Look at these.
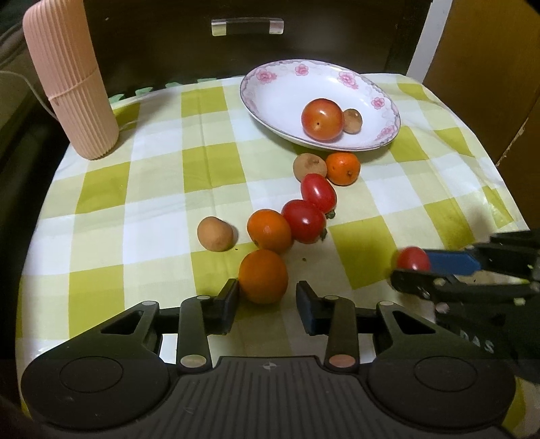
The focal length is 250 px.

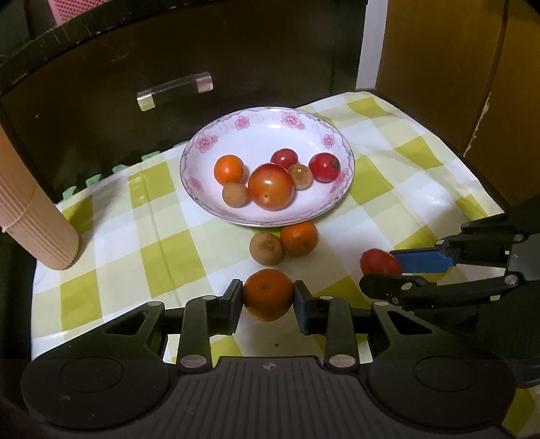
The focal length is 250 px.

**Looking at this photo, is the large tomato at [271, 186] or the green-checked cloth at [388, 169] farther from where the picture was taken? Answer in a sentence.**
It would be the green-checked cloth.

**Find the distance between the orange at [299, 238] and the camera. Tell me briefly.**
Close to 21.4 cm.

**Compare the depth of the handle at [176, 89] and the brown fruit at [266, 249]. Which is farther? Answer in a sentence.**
That's the handle.

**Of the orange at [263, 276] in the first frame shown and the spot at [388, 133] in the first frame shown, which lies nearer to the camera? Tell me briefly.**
Closer: the orange at [263, 276] in the first frame shown

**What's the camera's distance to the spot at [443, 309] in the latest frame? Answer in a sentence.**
It's about 9.5 cm away.

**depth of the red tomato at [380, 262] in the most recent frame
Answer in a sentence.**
Its depth is about 17.0 cm.

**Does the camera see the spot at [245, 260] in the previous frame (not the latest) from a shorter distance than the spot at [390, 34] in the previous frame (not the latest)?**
Yes

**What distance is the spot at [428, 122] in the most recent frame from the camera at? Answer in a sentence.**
It's roughly 66.9 cm from the lens.

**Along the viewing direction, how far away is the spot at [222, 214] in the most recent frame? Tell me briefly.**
Close to 22.3 cm.

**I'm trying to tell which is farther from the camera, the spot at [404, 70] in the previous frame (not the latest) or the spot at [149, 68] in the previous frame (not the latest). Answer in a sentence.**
I'd go with the spot at [404, 70] in the previous frame (not the latest).

